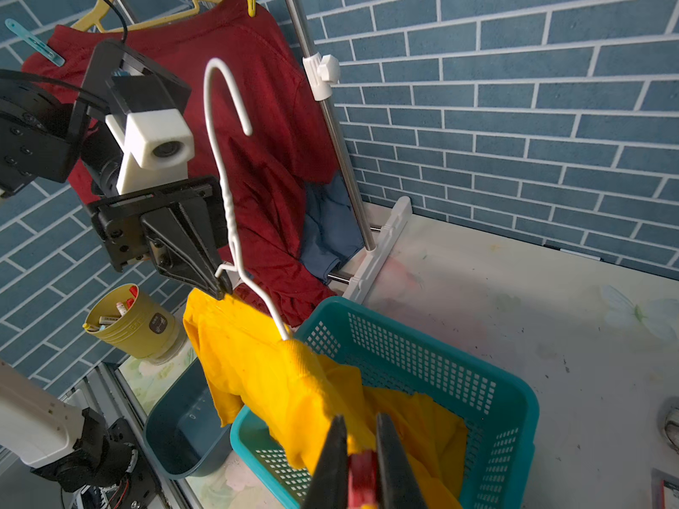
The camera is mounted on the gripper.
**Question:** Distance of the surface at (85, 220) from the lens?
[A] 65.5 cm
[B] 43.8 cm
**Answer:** [A] 65.5 cm

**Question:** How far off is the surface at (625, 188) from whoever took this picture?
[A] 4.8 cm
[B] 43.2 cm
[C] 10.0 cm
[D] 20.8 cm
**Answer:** [B] 43.2 cm

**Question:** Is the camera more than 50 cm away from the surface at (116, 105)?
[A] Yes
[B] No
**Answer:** [B] No

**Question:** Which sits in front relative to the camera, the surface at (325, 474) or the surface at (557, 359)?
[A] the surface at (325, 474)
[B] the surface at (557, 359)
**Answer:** [A] the surface at (325, 474)

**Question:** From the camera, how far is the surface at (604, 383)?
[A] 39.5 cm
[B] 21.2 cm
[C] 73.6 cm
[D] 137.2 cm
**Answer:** [A] 39.5 cm

